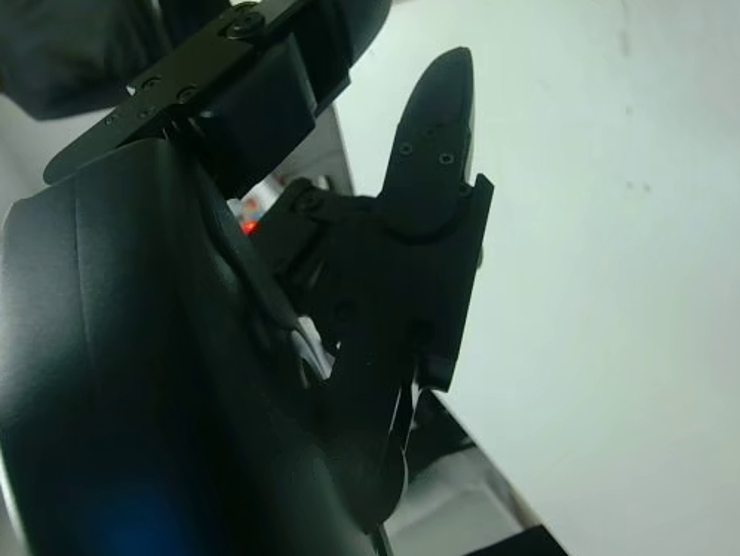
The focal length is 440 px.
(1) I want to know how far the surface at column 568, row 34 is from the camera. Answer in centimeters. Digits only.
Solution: 23.9
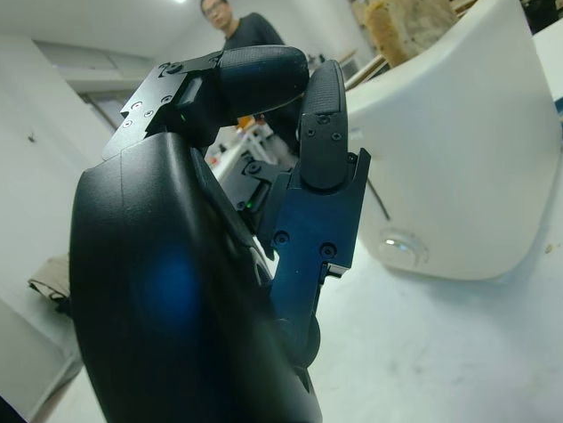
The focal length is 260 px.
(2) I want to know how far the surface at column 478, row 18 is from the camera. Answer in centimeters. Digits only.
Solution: 16.8
